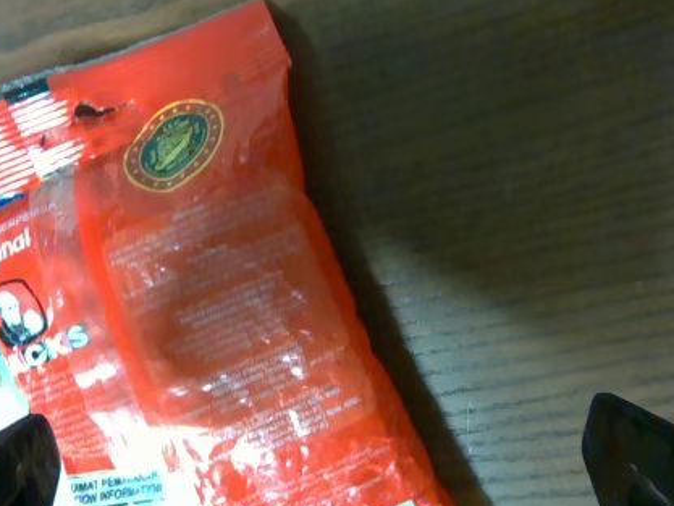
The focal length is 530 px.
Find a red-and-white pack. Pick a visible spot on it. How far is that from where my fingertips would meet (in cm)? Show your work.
Where the fingertips would meet: at (306, 452), depth ≈ 9.5 cm
Red-and-white pack: at (105, 181), depth ≈ 13.1 cm
Forward = object depth − fingertip depth = 13.1 − 9.5 = 3.6 cm
Right of the fingertips ≈ -5.0 cm
Down from the fingertips ≈ -5.4 cm
Distance = √(forward² + right² + down²) = √(3.6² + (-5.0)² + (-5.4)²) = 8.2 cm
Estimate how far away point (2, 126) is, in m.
0.14
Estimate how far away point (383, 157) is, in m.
0.14
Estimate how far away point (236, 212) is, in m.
0.13
